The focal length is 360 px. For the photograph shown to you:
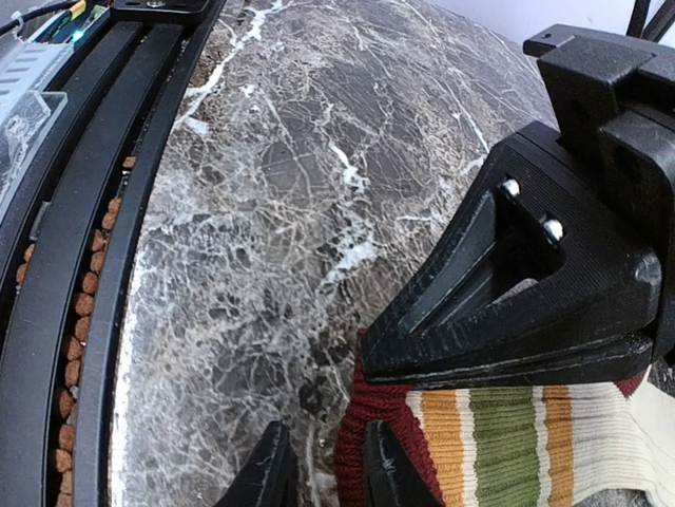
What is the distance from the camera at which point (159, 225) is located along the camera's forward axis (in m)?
0.121

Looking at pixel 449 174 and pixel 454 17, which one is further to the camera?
pixel 454 17

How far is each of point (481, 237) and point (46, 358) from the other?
0.447 feet

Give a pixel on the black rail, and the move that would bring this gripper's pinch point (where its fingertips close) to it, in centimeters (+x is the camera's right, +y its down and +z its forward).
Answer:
[63, 211], offset (-9.9, -6.8, 1.7)

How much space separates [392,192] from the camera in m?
0.166

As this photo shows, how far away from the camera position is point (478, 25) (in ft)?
1.391

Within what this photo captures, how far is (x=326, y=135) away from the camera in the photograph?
17.3 cm

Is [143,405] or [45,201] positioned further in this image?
[45,201]

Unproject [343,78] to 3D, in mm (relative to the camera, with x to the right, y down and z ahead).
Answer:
(10, -110, 209)

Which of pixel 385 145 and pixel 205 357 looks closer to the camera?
pixel 205 357

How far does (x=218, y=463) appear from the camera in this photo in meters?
0.088

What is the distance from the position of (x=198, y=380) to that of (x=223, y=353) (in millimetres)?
12

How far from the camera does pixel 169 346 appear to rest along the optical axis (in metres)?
0.101

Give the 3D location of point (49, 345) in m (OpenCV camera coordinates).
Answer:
(-0.087, 0.029, 0.087)

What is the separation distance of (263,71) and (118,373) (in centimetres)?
17.4

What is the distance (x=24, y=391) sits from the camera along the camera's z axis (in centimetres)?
7.7

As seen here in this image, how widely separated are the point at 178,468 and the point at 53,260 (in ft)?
0.265

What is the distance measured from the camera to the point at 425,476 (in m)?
0.095
